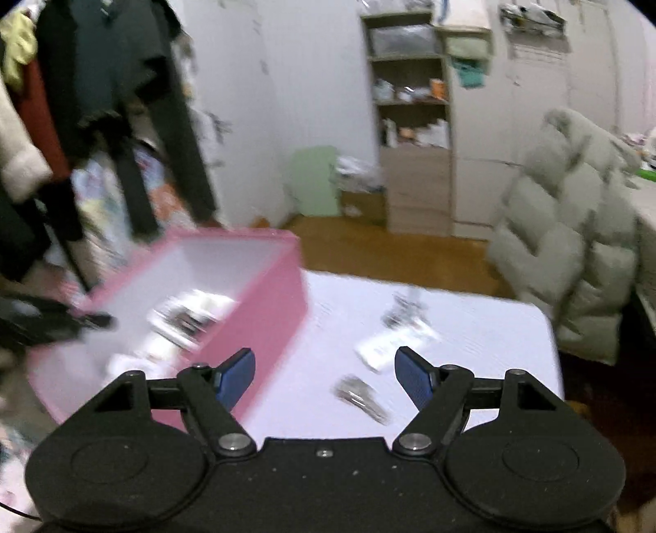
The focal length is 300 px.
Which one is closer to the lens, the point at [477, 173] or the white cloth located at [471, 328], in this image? The white cloth located at [471, 328].
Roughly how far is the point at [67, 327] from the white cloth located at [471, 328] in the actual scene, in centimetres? Approximately 42.0 centimetres.
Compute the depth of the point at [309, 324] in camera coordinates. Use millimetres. Approximately 357 millimetres.
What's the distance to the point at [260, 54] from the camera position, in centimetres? Approximately 187.2 centimetres.
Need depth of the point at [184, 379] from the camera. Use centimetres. Approximately 8.2 centimetres.
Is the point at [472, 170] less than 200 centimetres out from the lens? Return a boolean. True
